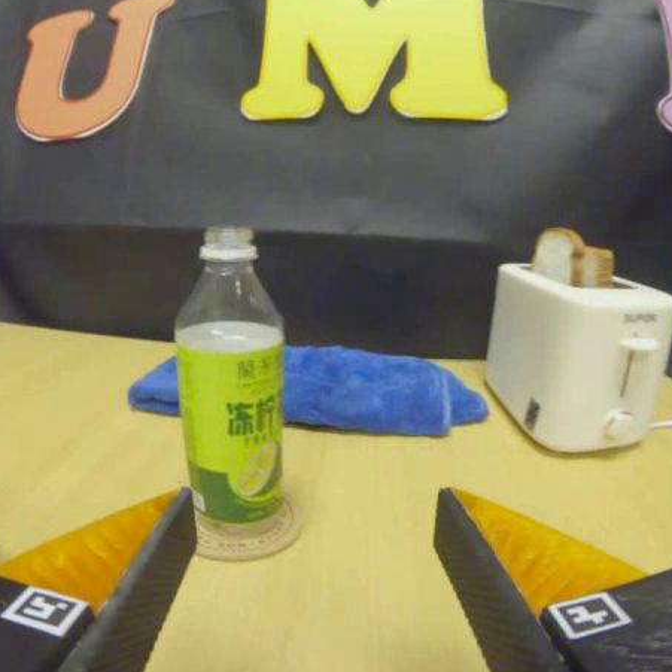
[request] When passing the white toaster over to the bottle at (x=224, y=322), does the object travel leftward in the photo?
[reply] yes
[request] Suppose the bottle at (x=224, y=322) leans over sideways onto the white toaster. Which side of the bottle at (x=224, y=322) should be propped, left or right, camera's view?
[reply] right
